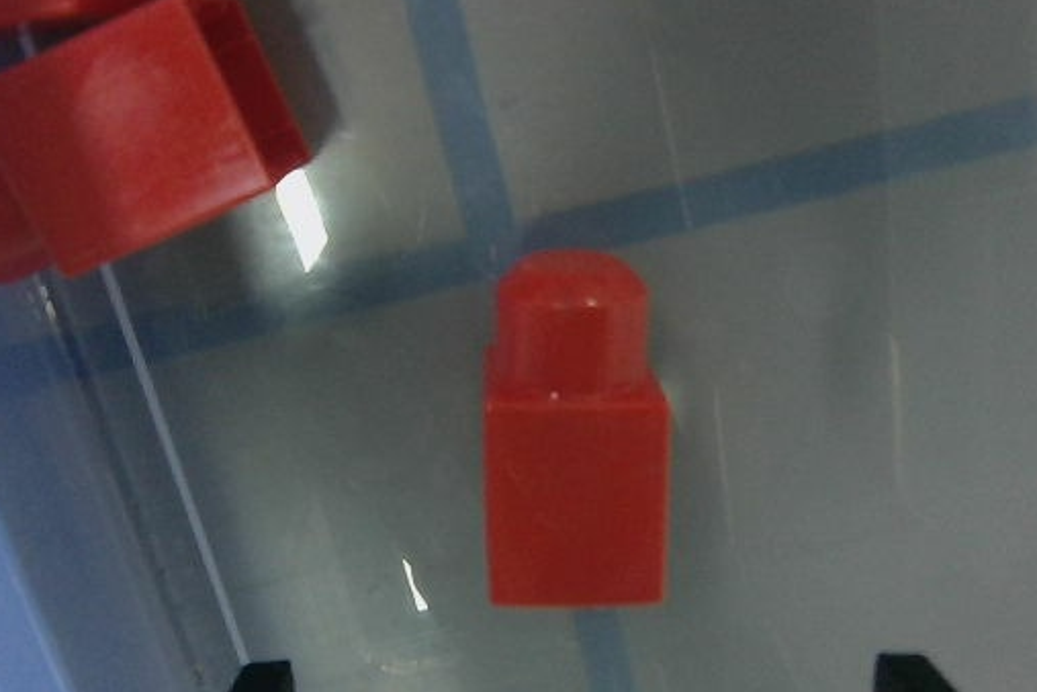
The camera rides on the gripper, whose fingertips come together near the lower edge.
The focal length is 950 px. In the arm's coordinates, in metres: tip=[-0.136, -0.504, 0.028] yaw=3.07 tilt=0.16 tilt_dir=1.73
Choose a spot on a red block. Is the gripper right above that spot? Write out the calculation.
Red block: pixel (579, 457)
Going straight down, the gripper lands at: (555, 550)
Gap right in the picture ≈ 0.000 m
Gap up in the picture ≈ 0.037 m
Picture right, in the arm's axes = (cos(yaw), sin(yaw)) = (cos(3.07), sin(3.07)) = (-0.997, 0.072)
Picture up, in the arm's axes = (-sin(yaw), cos(yaw)) = (-0.072, -0.997)
Move = gap right × picture right + gap up × picture up = 0.000 × (-0.997, 0.072) + 0.037 × (-0.072, -0.997) = (-0.003, -0.037) m
Target = tip + move = (-0.136, -0.504) + (-0.003, -0.037) = (-0.139, -0.541) m
Distance to move = √((-0.003)² + (-0.037)²) = 0.037 m
Lined up (within 0.02 m)? 0.037 ≥ 0.02, so no
